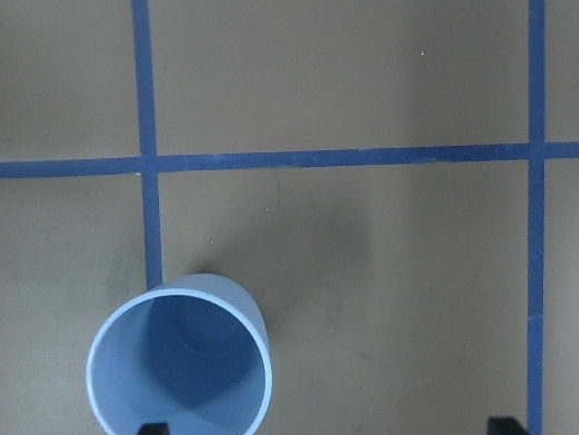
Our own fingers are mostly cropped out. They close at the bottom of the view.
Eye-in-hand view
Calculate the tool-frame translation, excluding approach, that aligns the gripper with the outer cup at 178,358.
Left by 76 millimetres, down by 26 millimetres
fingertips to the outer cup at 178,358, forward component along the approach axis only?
144 millimetres
